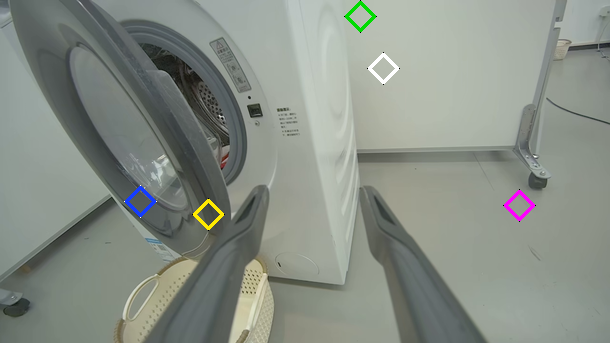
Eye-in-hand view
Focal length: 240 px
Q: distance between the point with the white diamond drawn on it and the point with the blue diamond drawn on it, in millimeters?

approximately 784 millimeters

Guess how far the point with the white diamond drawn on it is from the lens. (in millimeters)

approximately 773 millimeters

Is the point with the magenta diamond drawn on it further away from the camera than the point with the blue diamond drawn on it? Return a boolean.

true

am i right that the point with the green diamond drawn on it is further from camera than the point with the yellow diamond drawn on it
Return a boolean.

true

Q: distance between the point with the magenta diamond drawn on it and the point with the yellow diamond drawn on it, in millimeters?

approximately 838 millimeters

